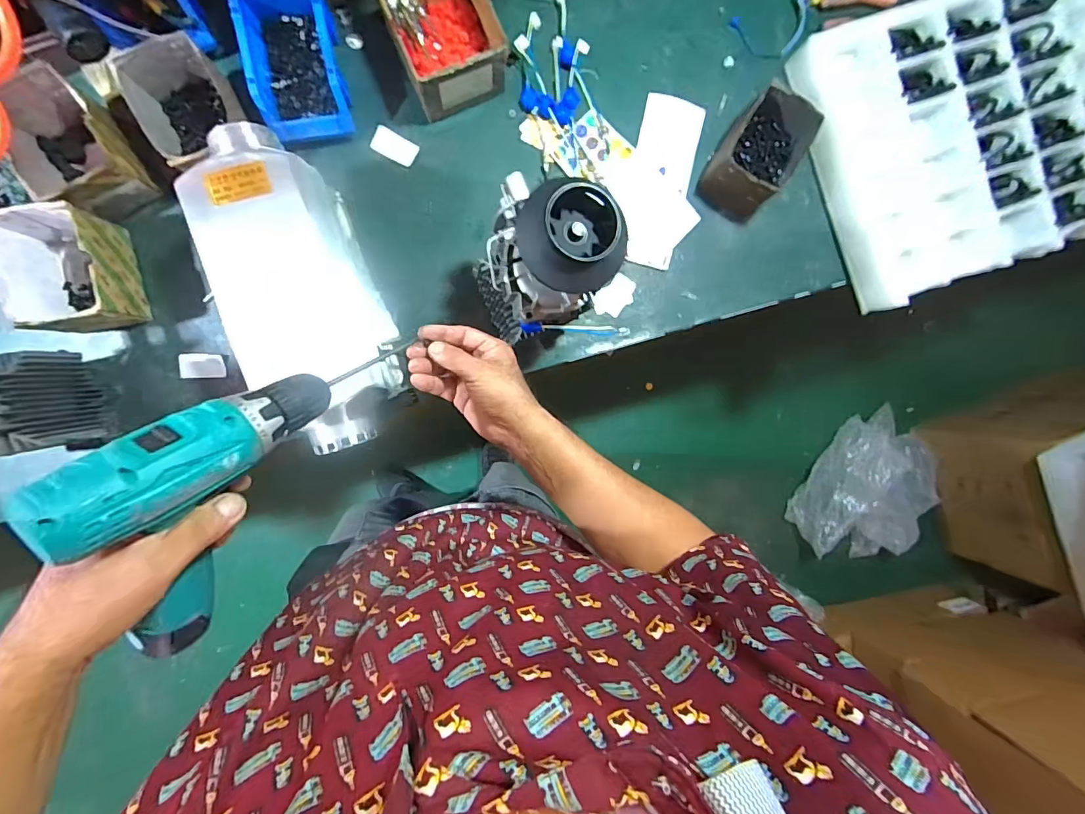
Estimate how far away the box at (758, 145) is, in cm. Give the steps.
Endpoints: (798, 94), (718, 213)
Actual size ≈ 21.8 cm
Size in the image = √((798 - 718)² + (213 - 94)²) = 143 px
Focal length ≈ 460 px
Depth = focal length × actual size / size in the image = 460 × 21.8 / 143 = 70.1 cm
